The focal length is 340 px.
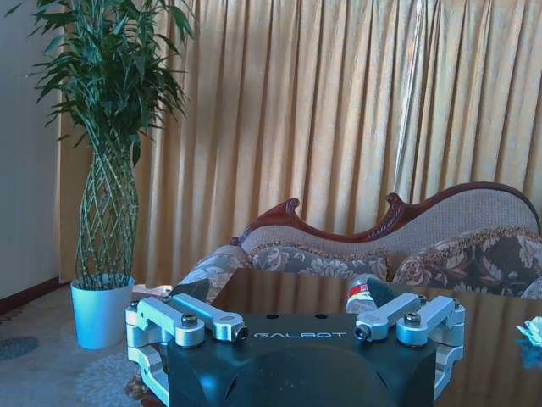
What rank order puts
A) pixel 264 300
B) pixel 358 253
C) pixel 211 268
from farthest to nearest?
pixel 358 253 > pixel 211 268 > pixel 264 300

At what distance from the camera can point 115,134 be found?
5.805 ft

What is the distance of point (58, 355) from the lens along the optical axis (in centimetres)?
173.0

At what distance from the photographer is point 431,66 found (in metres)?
2.30

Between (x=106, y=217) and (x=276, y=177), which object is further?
(x=276, y=177)

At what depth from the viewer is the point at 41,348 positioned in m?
1.78

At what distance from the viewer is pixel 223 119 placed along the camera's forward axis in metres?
2.43

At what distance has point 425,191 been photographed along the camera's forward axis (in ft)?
7.80

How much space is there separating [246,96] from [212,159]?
52.1 centimetres

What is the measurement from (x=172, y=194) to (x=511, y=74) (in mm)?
2545

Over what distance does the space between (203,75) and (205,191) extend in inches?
32.85

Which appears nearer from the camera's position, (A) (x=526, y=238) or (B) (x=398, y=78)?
(A) (x=526, y=238)

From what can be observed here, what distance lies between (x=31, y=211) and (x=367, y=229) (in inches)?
93.07

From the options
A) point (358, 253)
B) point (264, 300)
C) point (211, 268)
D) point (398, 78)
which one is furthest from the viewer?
point (398, 78)

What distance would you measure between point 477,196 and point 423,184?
23.28 inches

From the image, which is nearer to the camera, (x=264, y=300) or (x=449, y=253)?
(x=264, y=300)

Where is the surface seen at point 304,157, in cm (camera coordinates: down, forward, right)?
(-36.3, 240.0, 22.8)

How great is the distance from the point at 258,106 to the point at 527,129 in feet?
6.15

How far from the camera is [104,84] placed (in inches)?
64.90

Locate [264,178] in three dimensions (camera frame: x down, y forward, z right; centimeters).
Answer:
(-21.6, 246.7, -5.9)

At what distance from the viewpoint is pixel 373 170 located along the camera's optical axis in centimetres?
234.6

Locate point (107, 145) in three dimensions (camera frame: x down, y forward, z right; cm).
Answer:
(-33.2, 176.8, -88.2)

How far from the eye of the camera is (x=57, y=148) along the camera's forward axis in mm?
2512
